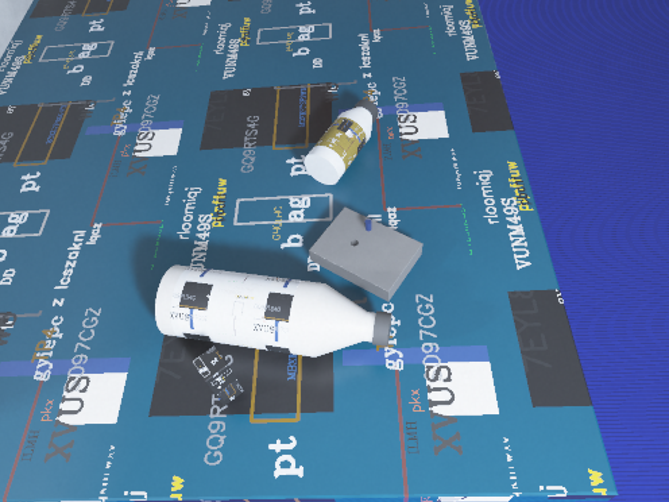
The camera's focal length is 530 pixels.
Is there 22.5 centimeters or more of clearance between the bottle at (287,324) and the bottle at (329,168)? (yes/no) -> No.
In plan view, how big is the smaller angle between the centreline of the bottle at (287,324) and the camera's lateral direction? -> Approx. 11 degrees.
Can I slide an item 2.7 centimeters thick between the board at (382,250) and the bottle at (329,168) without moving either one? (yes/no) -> Yes.
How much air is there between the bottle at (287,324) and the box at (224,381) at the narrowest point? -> Approx. 1.7 centimeters.
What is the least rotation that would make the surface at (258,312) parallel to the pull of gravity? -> Approx. 62 degrees.
